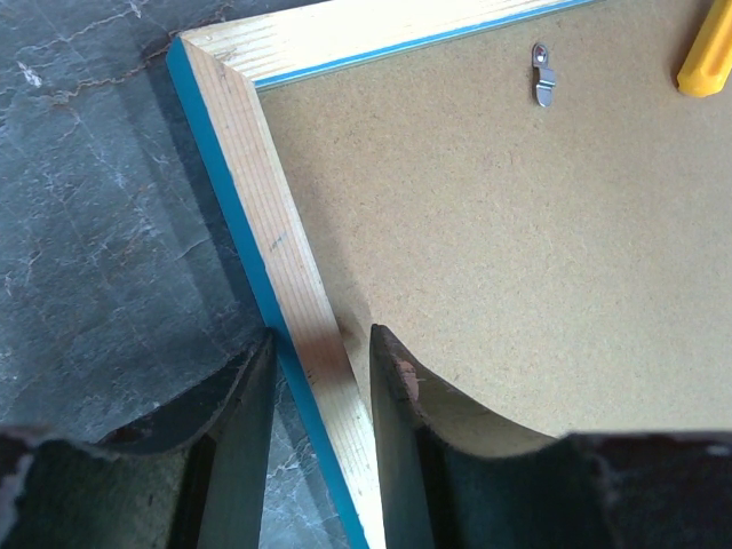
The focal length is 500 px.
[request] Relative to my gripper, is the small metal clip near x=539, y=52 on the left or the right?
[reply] For alignment with the small metal clip near x=539, y=52, the direction of travel is right.
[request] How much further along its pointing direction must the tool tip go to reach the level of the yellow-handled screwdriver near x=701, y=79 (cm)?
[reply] Counting only the direction the gripper points, the yellow-handled screwdriver near x=701, y=79 is ahead of the jaw tips by 11.2 cm.
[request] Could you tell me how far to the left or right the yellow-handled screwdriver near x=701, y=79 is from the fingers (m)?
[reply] Measured left/right from the fingertips, the yellow-handled screwdriver near x=701, y=79 sits 0.160 m right.
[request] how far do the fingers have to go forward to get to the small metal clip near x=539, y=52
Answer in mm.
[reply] Ignoring sideways offset, the small metal clip near x=539, y=52 is ahead of the fingertips along the tool axis by 97 mm.
